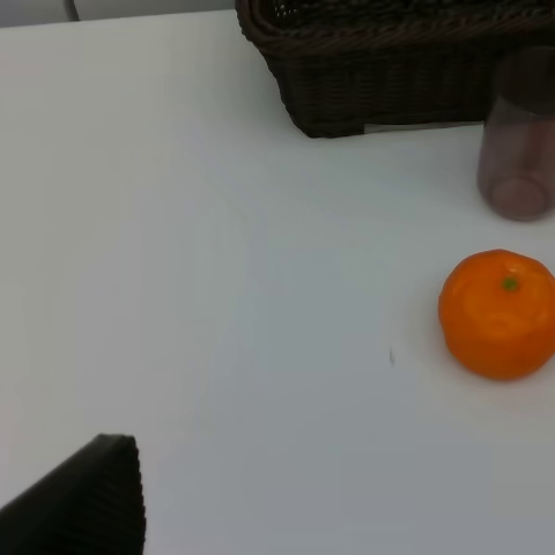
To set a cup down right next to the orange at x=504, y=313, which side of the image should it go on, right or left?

right

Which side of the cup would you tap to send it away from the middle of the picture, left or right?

left

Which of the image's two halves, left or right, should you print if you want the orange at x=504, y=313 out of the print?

left

